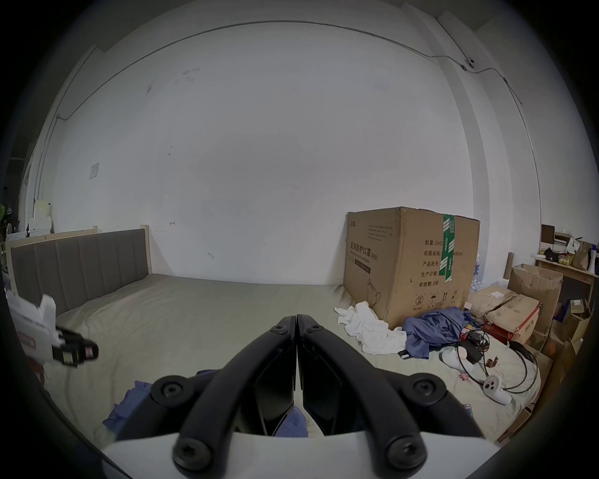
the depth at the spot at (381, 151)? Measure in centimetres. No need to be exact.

110 cm

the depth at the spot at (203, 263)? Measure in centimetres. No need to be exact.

114 cm

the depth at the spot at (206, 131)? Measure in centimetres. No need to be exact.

103 cm

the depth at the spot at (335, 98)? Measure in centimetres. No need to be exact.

104 cm

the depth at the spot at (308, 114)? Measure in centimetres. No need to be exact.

106 cm

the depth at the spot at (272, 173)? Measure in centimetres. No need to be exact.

110 cm

